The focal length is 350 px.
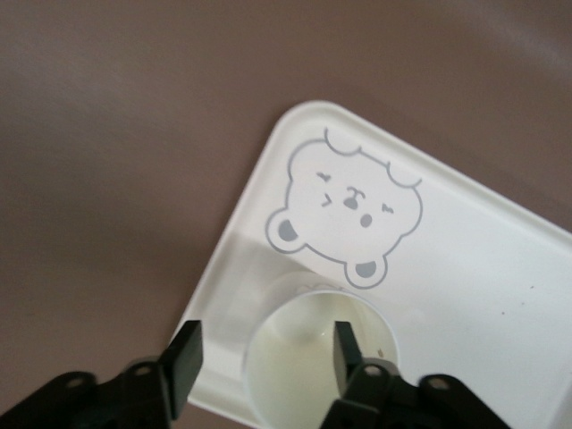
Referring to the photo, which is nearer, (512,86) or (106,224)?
(106,224)

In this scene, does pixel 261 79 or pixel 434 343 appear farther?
pixel 434 343

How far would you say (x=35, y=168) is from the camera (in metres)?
0.22

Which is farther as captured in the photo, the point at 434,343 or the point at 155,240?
the point at 434,343

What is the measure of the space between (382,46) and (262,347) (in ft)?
0.71

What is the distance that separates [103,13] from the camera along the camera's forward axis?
220 mm

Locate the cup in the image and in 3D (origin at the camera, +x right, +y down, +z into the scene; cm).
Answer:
(304,366), at (0.5, 5.1, 11.9)

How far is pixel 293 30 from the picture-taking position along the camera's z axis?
0.23m

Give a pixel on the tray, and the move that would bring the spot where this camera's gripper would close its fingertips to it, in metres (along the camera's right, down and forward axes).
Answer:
(483, 268), offset (0.156, -0.025, 0.094)

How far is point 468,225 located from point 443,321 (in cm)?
7.4

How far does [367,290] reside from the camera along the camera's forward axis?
0.819 ft

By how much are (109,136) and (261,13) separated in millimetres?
129

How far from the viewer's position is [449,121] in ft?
0.81

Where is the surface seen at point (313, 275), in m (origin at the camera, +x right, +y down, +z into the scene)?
(0.017, 0.040, 0.244)

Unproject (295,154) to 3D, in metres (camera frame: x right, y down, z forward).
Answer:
(0.004, -0.044, 0.235)

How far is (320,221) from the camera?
241 millimetres

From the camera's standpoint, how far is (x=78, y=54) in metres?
0.22

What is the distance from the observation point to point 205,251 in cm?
23.8

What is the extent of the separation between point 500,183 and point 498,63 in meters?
0.09
